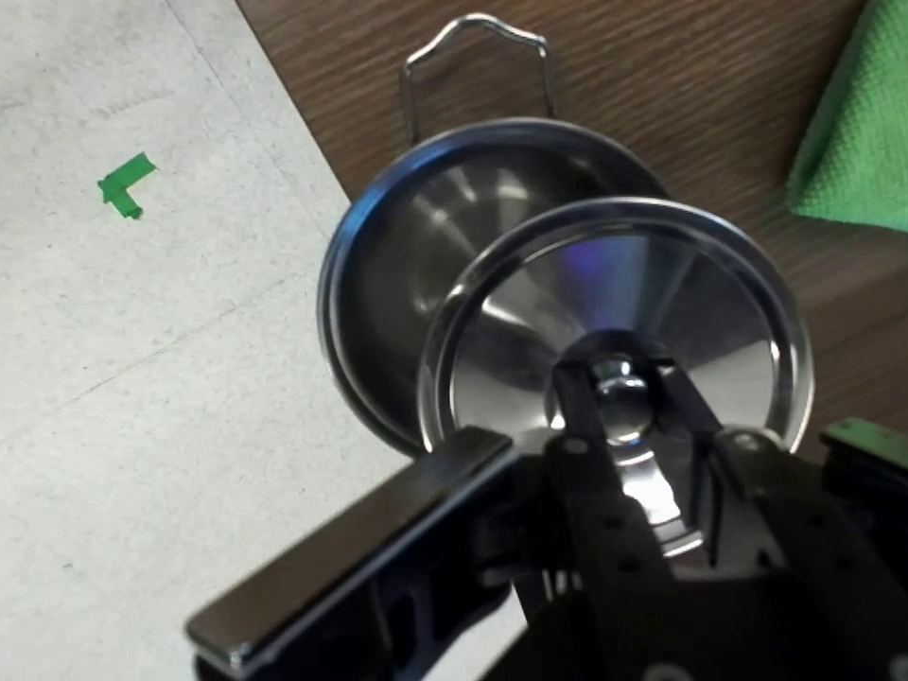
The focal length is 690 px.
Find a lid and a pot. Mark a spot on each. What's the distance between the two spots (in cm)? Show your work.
Lid: pixel (639, 266), depth ≈ 16.6 cm
Pot: pixel (505, 168), depth ≈ 18.3 cm
Difference in the image plane ≈ 4.2 cm
Depth difference = 18.3 − 16.6 = 1.7 cm
Distance = √(difference in the image plane² + depth difference²) = √(4.2² + 1.7²) = 4.5 cm
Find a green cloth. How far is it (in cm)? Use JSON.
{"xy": [904, 166], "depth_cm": 18.2}
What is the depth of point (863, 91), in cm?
17.8
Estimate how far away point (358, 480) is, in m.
0.993
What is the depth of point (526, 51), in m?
0.185
